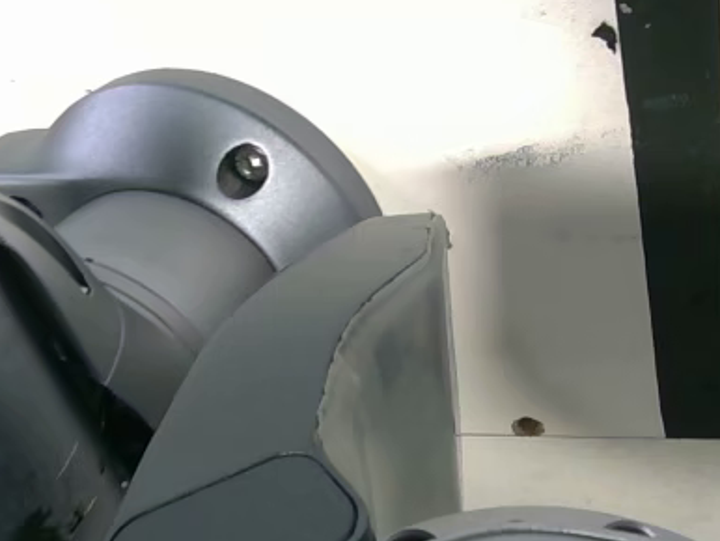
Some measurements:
range to the point at (629, 269) - 7.0 inches
the point at (15, 321) depth value - 4.7 inches
camera-to-point at (696, 388) distance - 7.5 inches
